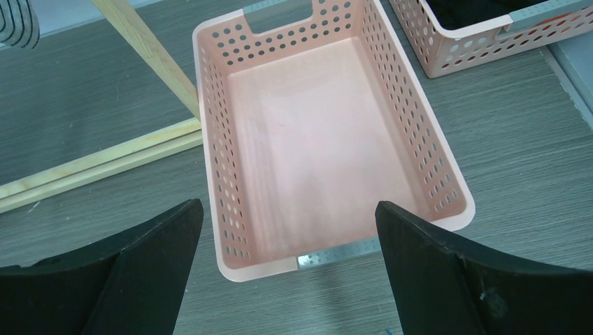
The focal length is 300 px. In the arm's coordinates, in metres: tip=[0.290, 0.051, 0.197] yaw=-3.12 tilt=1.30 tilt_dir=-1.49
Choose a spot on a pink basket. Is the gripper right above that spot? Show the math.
Pink basket: pixel (326, 142)
Spot straight below the gripper: (326, 258)
Error right in the image ~ 0.007 m
Error up in the image ~ 0.134 m
Image right, in the arm's axes = (cos(yaw), sin(yaw)) = (cos(-3.12), sin(-3.12)) = (-1.000, -0.022)
Image up, in the arm's axes = (-sin(yaw), cos(yaw)) = (0.022, -1.000)
Move = error right * image right + error up * image up = 0.007 * (-1.000, -0.022) + 0.134 * (0.022, -1.000) = (-0.004, -0.134) m
Target = tip + move = (0.290, 0.051) + (-0.004, -0.134) = (0.286, -0.083) m
Length of the move = sqrt((-0.004)**2 + (-0.134)**2) = 0.134 m
Lined up (within 0.02 m)? 0.134 >= 0.02, so no
